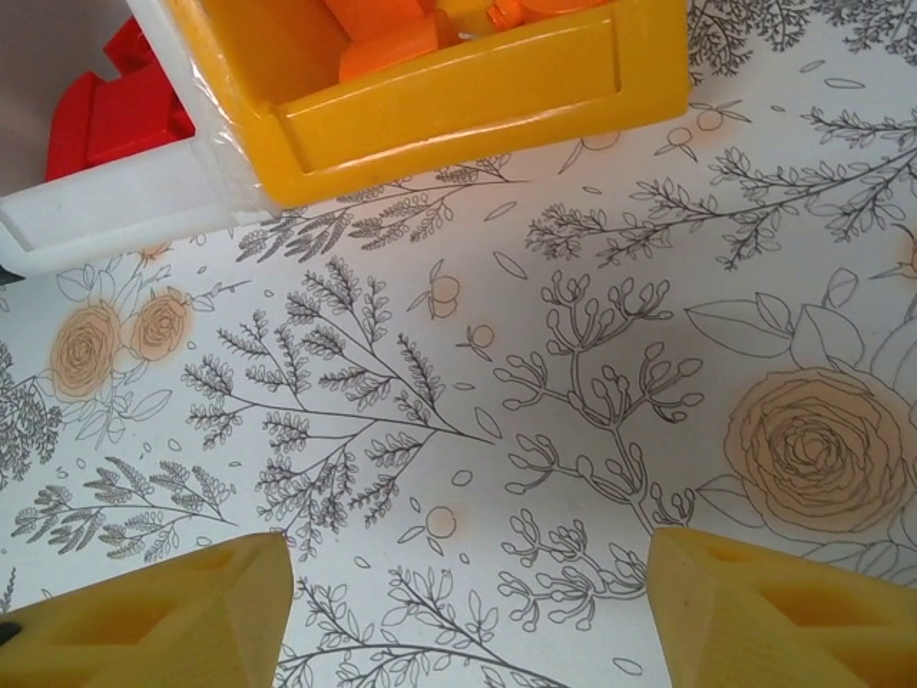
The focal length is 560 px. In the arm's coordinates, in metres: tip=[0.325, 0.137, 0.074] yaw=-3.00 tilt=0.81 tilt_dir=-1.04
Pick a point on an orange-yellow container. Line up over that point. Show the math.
Orange-yellow container: at (459, 101)
Going straight down, the gripper lands at: (552, 538)
Error right in the picture ≈ -0.006 m
Error up in the picture ≈ 0.106 m
Picture right, in the arm's axes = (cos(yaw), sin(yaw)) = (cos(-3.00), sin(-3.00)) = (-0.990, -0.141)
Picture up, in the arm's axes = (-sin(yaw), cos(yaw)) = (0.141, -0.990)
Move = error right * picture right + error up * picture up = -0.006 * (-0.990, -0.141) + 0.106 * (0.141, -0.990) = (0.021, -0.104) m
Goal = tip + move = (0.325, 0.137) + (0.021, -0.104) = (0.346, 0.033) m
Distance to move = sqrt(0.021^2 + (-0.104)^2) = 0.106 m
Lined up before moving (within 0.02 m)? 0.106 >= 0.02, so no
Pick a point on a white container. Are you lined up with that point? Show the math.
White container: at (115, 215)
Going straight down, the gripper lands at: (552, 538)
Error right in the picture ≈ -0.126 m
Error up in the picture ≈ 0.100 m
Picture right, in the arm's axes = (cos(yaw), sin(yaw)) = (cos(-3.00), sin(-3.00)) = (-0.990, -0.141)
Picture up, in the arm's axes = (-sin(yaw), cos(yaw)) = (0.141, -0.990)
Move = error right * picture right + error up * picture up = -0.126 * (-0.990, -0.141) + 0.100 * (0.141, -0.990) = (0.139, -0.081) m
Goal = tip + move = (0.325, 0.137) + (0.139, -0.081) = (0.464, 0.056) m
Distance to move = sqrt(0.139^2 + (-0.081)^2) = 0.161 m
Lined up (within 0.02 m)? 0.161 >= 0.02, so no
